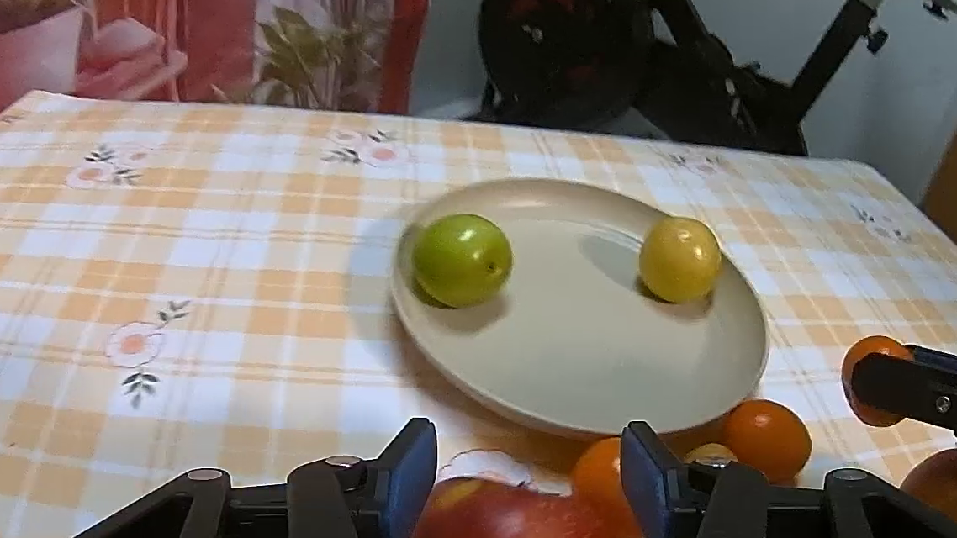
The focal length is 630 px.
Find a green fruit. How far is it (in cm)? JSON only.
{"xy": [461, 256], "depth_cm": 29.1}
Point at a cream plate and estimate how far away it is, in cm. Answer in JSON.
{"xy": [568, 351], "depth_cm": 30.5}
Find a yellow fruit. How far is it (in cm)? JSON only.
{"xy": [680, 252], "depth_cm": 33.1}
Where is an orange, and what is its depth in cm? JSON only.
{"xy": [769, 438], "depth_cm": 24.9}
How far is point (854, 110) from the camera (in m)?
1.289
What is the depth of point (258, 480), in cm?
22.0
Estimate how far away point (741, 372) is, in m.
0.292
